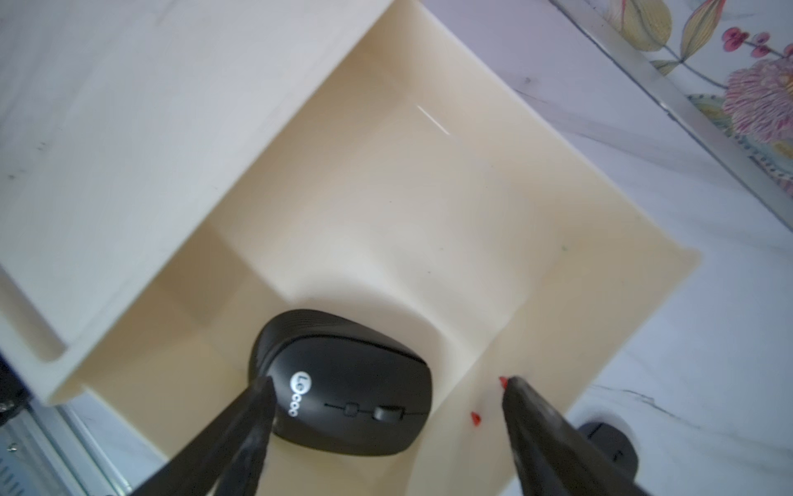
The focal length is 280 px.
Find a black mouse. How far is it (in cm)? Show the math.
Position in the image: (353, 383)
Edges: (250, 362), (429, 409)
Apparent span = sqrt((429 - 250)^2 + (409 - 362)^2) = 185 px
Physical span: about 10.0 cm
Depth = focal length * physical span / apparent span = 280 * 10.0 / 185 = 15.1 cm
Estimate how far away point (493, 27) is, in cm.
31.2
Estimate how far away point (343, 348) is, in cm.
14.3
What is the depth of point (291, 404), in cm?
13.5
